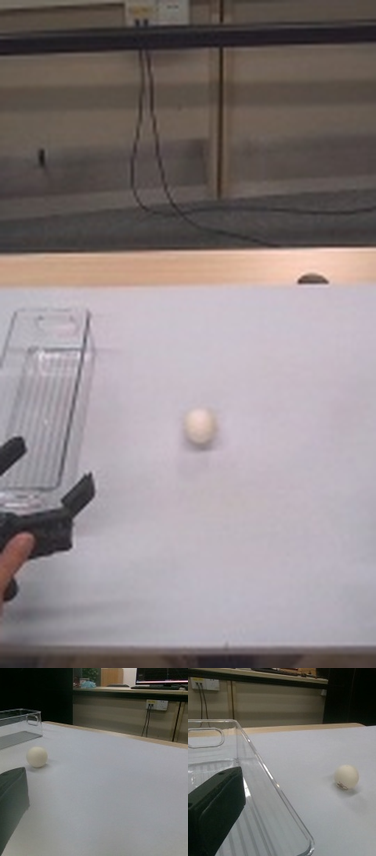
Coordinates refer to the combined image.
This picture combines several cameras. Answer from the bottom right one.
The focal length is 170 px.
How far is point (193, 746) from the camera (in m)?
0.267
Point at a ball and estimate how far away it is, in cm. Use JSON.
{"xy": [345, 776], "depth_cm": 25.8}
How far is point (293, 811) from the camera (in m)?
0.123
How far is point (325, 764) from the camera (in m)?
0.339
